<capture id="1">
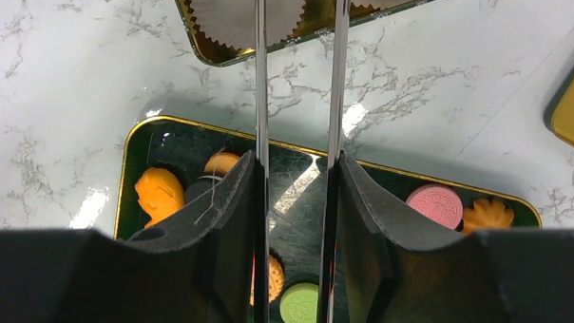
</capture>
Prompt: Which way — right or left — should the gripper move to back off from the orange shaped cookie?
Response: left

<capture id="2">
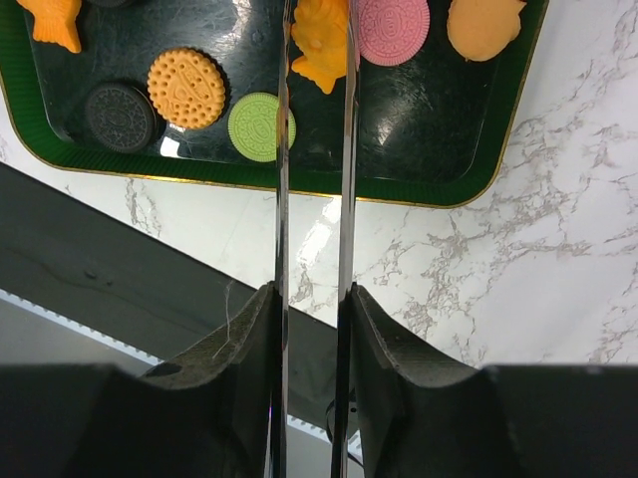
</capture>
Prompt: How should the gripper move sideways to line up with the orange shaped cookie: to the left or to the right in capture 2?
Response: left

